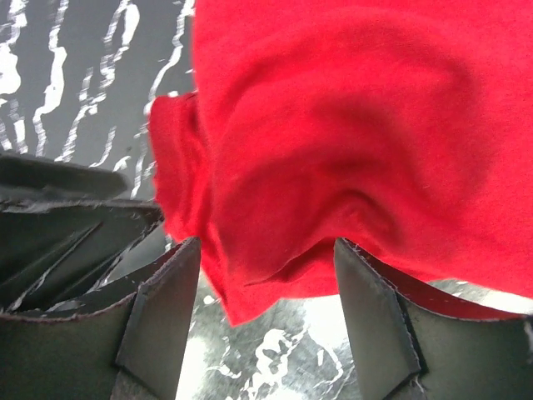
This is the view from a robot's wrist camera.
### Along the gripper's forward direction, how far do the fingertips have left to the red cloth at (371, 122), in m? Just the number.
0.025

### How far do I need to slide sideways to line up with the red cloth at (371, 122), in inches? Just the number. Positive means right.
+1.6

